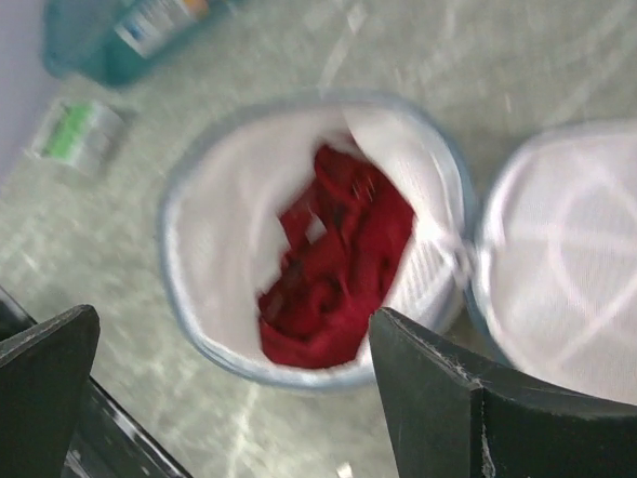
**Question:** What forward distance along the tool axis separates the fingertips from the round lid located at (588,259)? Answer in mm. Reply in plain English.
**Answer:** I'd say 55 mm.

**Question:** Compared with the jaws, is the round lid located at (588,259) on the left or the right? Reply in plain English.
**Answer:** Confirmed: right.

